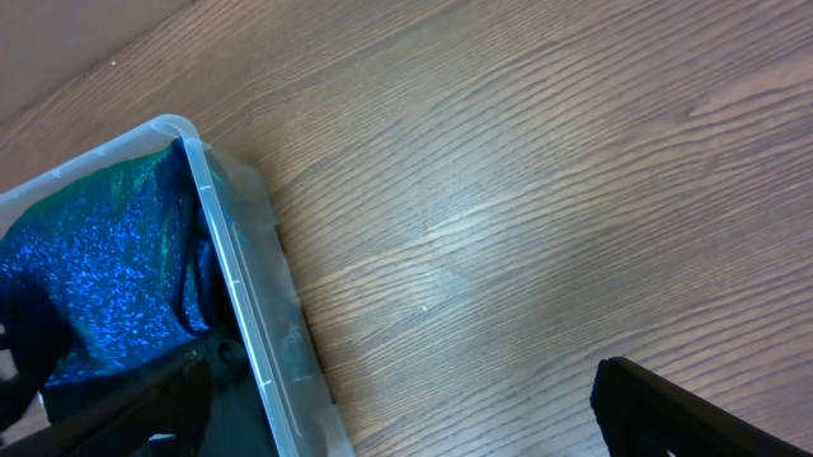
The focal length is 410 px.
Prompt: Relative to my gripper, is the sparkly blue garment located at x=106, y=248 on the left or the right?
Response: Left

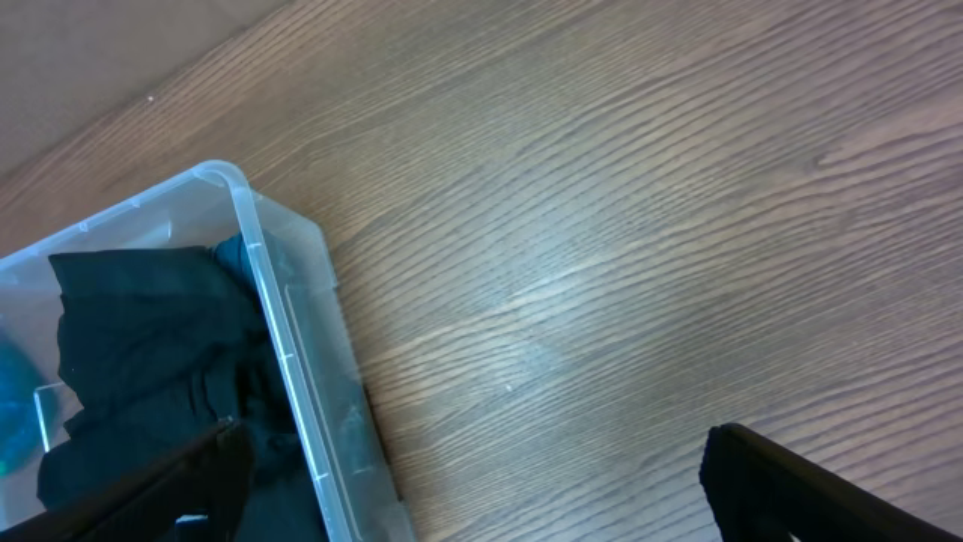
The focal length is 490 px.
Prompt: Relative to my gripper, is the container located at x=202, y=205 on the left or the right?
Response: Left

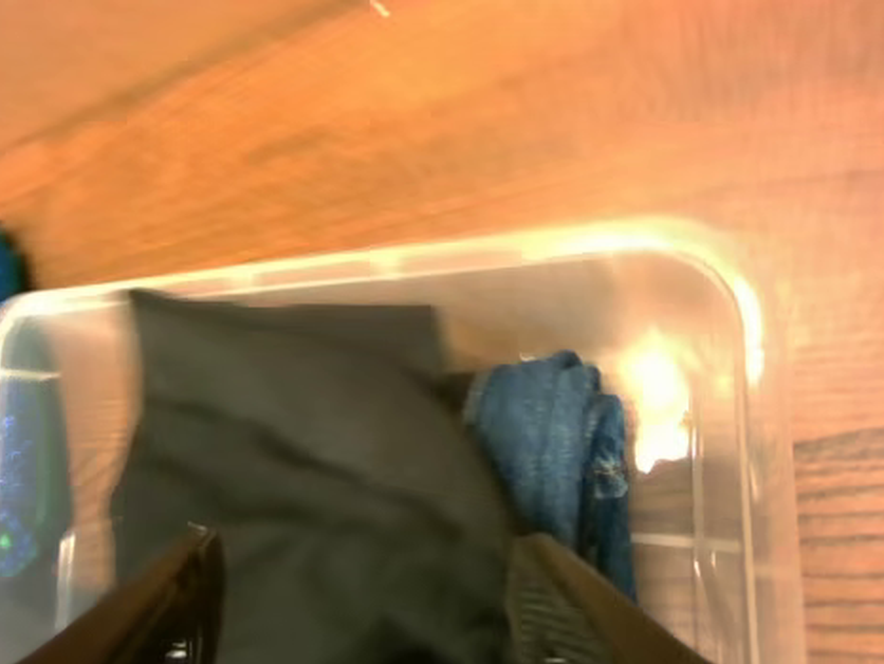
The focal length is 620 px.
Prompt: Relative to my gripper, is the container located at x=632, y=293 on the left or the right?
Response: Right

